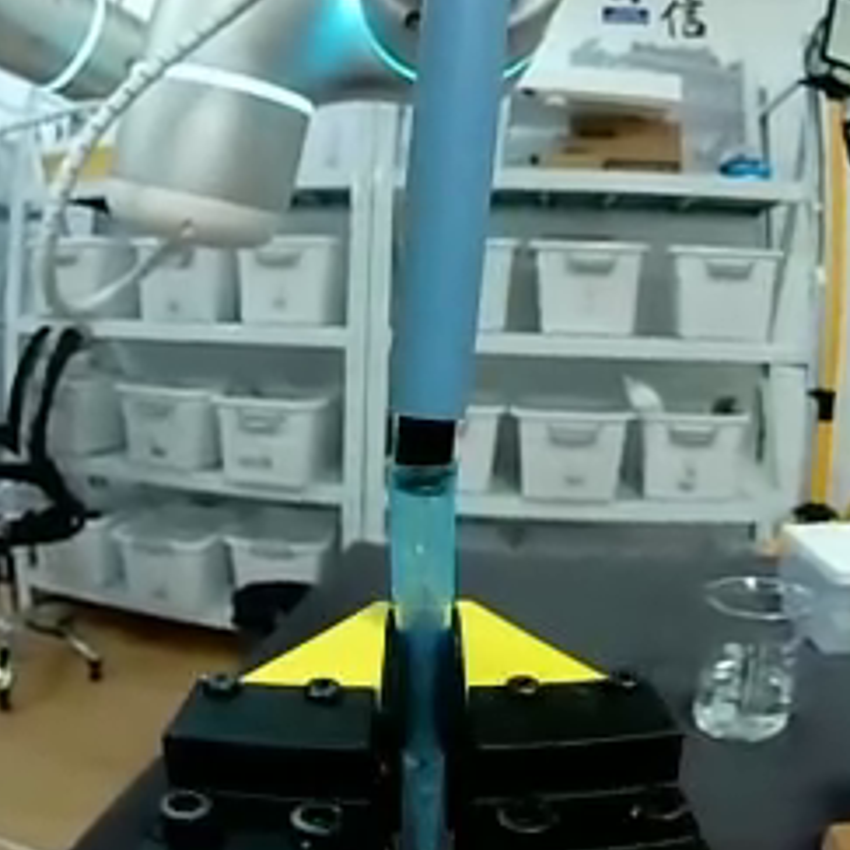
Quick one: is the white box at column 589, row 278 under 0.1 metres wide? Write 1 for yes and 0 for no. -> 0
